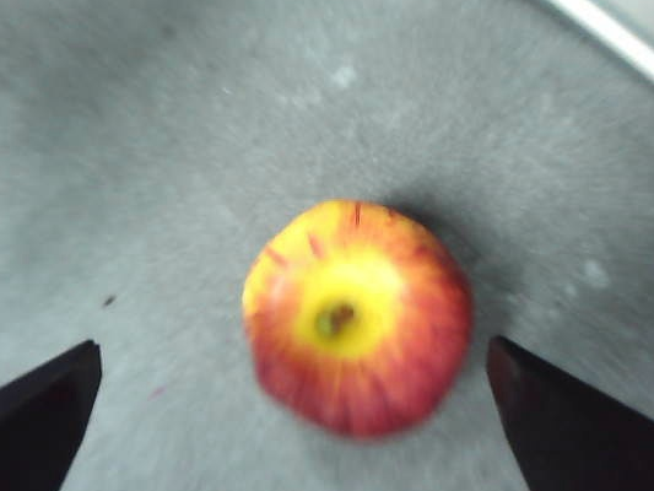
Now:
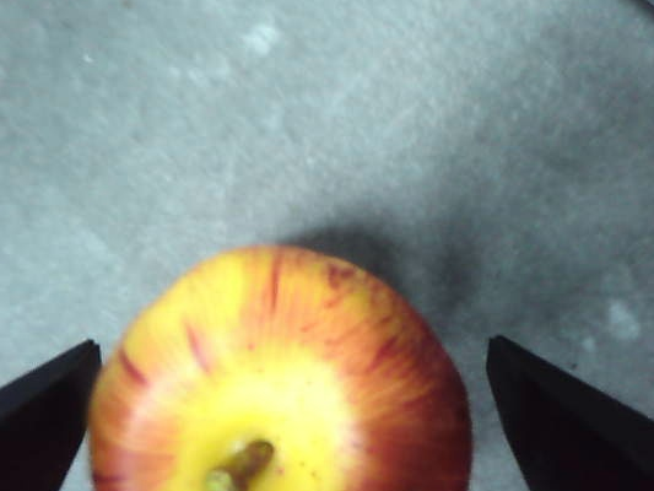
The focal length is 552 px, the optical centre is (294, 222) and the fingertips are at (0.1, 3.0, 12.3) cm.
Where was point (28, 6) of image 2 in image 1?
[186, 54]
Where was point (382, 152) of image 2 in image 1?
[425, 155]
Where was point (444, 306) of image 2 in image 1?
[468, 261]
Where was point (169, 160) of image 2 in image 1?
[277, 158]
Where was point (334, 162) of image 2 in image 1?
[391, 161]
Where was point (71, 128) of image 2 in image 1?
[213, 136]
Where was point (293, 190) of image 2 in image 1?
[362, 180]
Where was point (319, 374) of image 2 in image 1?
[382, 260]
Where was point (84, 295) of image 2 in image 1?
[217, 247]
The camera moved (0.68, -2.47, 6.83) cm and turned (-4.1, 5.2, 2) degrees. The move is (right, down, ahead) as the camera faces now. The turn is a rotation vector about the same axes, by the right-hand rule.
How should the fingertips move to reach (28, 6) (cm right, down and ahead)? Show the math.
In image 1: (186, 54)
Lens distortion: small
Without the rotation = (186, 54) rotated by (4.1, -5.2, -2) degrees = (123, 10)
Shift in x = 123 - 28 = 95 px
Pixels from centre = 123 - 294 = -171 px
Depth = (focal length × move right - pixels from centre × move ahead) / shift = (552 × 0.68 - (-171) × 6.83) / 95 = (375.36 - (-1167.93)) / 95 = 1543.29 / 95 = 16.2 cm
Right of the camera = (x - centre x) × depth / focal length = (28 - 294) × 16.2 / 552 = -7.8 cm
Down from the camera = (y - centre y) × depth / focal length = (6 - 222) × 16.2 / 552 = -6.3 cm
Offset = (right, down, depth) - fingertips = (-7.8, -6.3, 16.2) - (0.1, 3.0, 12.3) = (-7.9, -9.3, 3.9) cm
Would closing now pinch that exact spot? no
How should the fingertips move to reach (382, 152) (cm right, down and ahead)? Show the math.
In image 1: (425, 155)
Lens distortion: small
Without the rotation = (425, 155) rotated by (4.1, -5.2, -2) degrees = (371, 112)
Shift in y = 112 - 152 = -40 px
Pixels from centre = 112 - 222 = -110 px
Depth = (focal length × move down - pixels from centre × move ahead) / shift = (552 × (-2.47) - (-110) × 6.83) / (-40) = (-1363.44 - (-751.3)) / (-40) = -612.14 / (-40) = 15.3 cm
Right of the camera = (x - centre x) × depth / focal length = (382 - 294) × 15.3 / 552 = 2.4 cm
Down from the camera = (y - centre y) × depth / focal length = (152 - 222) × 15.3 / 552 = -1.9 cm
Offset = (right, down, depth) - fingertips = (2.4, -1.9, 15.3) - (0.1, 3.0, 12.3) = (2.3, -4.9, 3.0) cm
Would closing now pinch that exact spot? no
